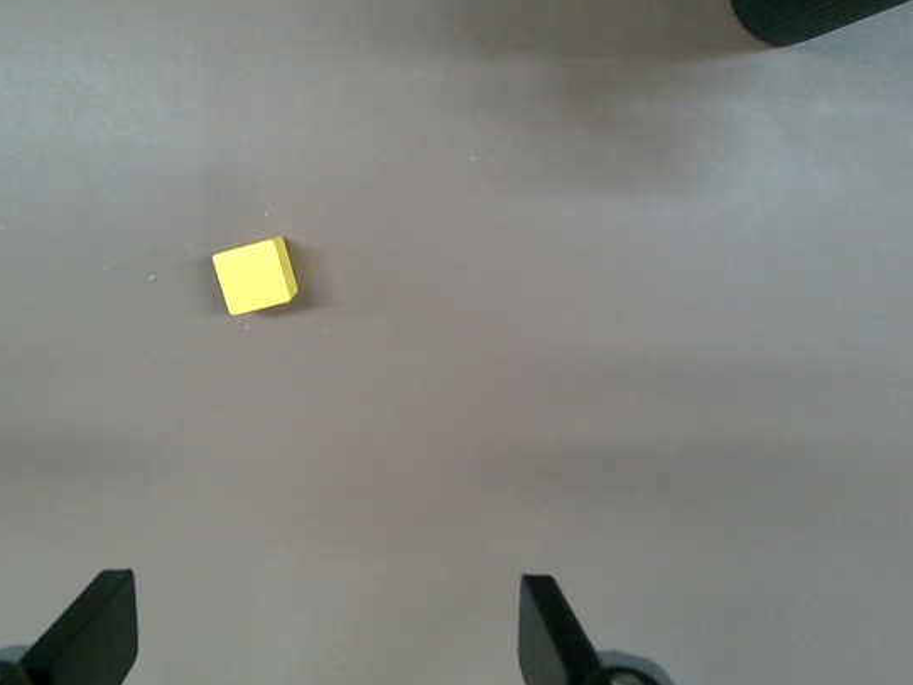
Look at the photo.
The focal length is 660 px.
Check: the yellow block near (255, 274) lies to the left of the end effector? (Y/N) Y.
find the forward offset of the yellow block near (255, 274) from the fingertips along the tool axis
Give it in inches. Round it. 14
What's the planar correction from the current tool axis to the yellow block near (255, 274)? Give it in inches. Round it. left 3 / up 3
